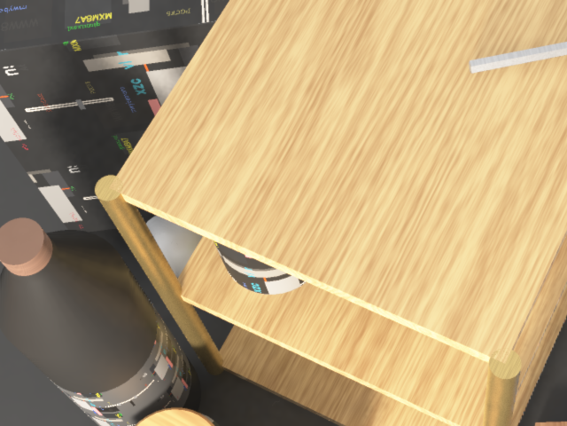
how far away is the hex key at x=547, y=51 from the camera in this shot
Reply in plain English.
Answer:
The camera is 63.2cm from the hex key at x=547, y=51.
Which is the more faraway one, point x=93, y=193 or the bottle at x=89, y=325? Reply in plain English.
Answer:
Point x=93, y=193 is further away.
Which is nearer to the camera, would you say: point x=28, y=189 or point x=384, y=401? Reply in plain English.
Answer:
Point x=384, y=401 is nearer the lens.
